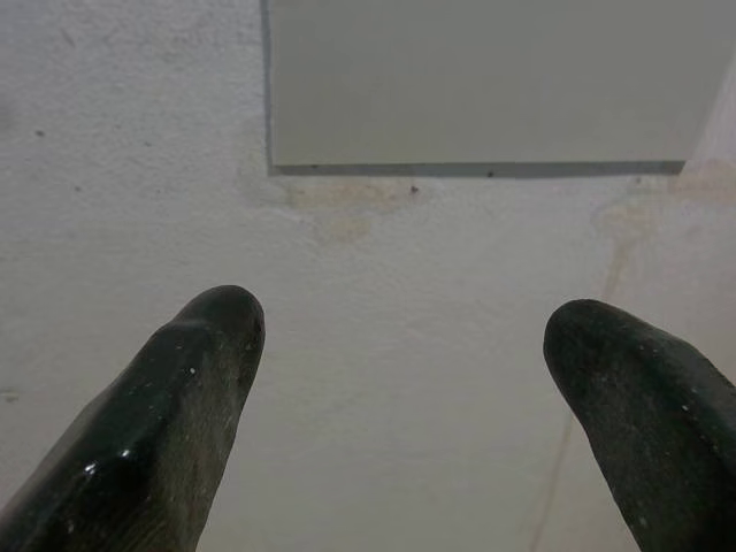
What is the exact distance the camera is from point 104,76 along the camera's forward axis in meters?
0.23

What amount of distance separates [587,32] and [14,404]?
1.440ft

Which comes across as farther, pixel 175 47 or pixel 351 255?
pixel 351 255

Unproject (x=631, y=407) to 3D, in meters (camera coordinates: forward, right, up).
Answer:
(0.074, 0.042, -0.021)

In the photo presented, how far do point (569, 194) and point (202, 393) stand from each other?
1.046ft

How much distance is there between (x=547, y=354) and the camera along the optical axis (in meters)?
0.10

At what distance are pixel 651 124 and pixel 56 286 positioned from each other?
0.40 m

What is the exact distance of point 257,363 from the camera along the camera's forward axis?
0.10 meters

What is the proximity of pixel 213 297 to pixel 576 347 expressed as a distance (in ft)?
0.24

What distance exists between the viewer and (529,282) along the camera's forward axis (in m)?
0.36

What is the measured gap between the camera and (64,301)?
0.29 metres

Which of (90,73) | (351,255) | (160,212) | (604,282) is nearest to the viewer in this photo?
(90,73)

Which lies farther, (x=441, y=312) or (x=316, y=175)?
(x=441, y=312)

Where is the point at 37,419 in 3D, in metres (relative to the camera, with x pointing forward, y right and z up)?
(0.322, -0.233, -0.100)

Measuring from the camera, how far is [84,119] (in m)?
0.24

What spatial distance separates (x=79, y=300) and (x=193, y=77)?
0.508 feet

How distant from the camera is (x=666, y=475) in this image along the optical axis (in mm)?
67

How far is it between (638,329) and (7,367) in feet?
1.18

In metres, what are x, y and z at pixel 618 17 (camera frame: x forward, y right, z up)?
(0.278, 0.148, 0.155)

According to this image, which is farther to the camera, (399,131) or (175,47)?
(399,131)

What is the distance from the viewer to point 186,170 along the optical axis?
26.5 cm

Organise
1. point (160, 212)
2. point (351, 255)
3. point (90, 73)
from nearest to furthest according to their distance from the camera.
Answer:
point (90, 73), point (160, 212), point (351, 255)

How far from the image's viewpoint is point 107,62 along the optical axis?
0.763 ft
